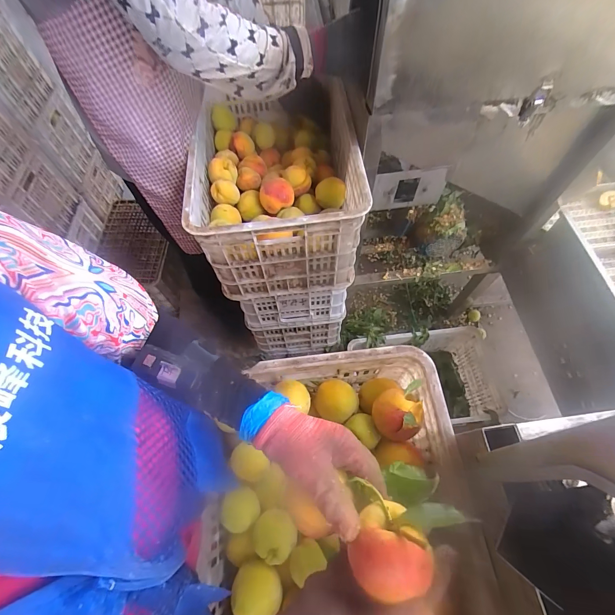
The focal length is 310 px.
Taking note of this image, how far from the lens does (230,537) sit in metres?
0.44

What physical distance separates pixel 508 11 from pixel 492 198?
0.48 meters

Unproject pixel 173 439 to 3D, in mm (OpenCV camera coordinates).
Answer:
(-116, 115, 262)

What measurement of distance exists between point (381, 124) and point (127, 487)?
0.68 metres

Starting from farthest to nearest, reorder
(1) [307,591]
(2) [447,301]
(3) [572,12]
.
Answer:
(2) [447,301]
(3) [572,12]
(1) [307,591]

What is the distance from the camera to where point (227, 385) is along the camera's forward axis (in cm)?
31.6

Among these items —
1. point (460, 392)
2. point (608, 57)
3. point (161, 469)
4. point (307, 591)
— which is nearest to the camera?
point (161, 469)

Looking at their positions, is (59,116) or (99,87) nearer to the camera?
(99,87)

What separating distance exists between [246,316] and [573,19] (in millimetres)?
929

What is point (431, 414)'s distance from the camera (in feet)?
1.42

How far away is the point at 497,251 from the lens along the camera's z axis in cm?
118.5

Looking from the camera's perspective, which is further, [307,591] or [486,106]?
[486,106]

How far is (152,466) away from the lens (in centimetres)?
22.4

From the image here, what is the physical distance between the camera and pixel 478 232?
46.12 inches

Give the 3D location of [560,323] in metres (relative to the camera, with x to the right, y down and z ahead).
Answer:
(0.939, 0.067, 1.184)

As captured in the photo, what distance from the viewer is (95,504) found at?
0.17 metres

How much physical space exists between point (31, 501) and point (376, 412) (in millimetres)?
392

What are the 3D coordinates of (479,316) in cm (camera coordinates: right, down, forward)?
(84.8, 5.5, 157.2)

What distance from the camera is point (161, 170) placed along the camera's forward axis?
684 millimetres

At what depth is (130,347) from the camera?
313mm

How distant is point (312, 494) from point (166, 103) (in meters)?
0.69

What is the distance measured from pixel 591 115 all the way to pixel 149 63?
0.89m

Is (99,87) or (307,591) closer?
(307,591)
